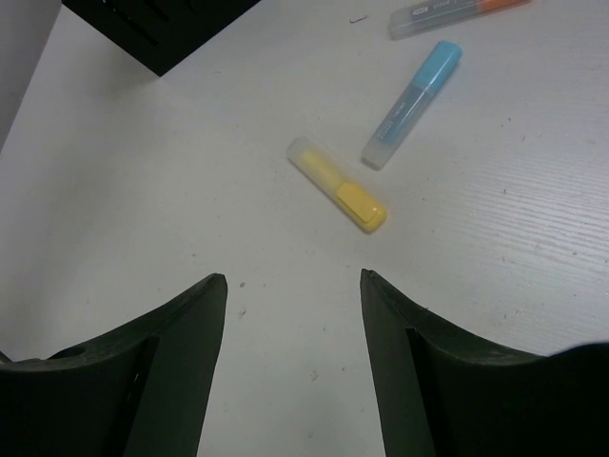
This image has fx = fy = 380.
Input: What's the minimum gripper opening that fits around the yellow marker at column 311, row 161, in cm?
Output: 2.4 cm.
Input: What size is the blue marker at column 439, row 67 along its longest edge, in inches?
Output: 4.8 in.
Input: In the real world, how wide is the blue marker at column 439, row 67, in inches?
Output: 0.9 in.
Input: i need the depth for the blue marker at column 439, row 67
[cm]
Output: 31.1 cm.
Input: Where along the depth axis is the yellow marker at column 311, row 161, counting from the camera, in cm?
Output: 34.8 cm.
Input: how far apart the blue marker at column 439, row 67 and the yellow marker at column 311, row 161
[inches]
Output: 5.2 in.
